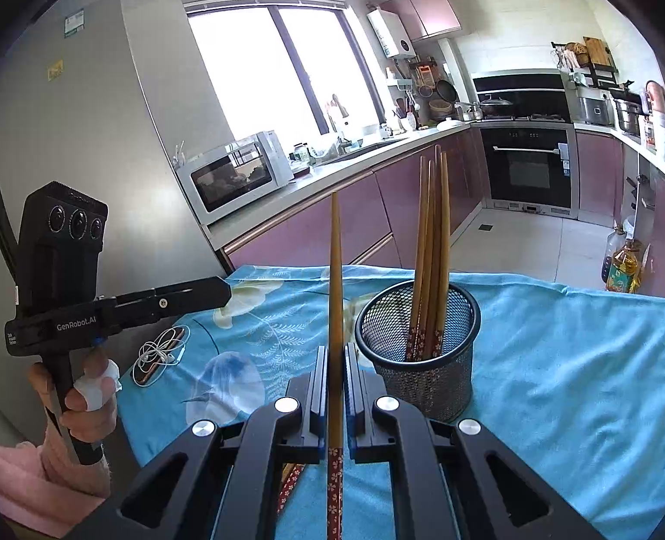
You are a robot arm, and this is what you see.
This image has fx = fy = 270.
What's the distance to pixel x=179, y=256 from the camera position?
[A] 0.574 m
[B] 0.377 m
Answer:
A
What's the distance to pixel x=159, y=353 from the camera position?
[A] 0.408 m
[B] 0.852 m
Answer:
A
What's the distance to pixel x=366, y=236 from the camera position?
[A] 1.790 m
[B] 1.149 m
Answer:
B
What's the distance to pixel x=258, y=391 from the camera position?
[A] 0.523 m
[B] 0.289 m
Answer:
B
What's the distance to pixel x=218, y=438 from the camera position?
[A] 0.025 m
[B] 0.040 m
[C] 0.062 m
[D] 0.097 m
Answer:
C
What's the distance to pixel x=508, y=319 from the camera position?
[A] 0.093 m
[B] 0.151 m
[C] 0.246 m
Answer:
C
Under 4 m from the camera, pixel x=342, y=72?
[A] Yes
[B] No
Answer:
A
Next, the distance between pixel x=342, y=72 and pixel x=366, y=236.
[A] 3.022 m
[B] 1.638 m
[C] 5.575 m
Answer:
B
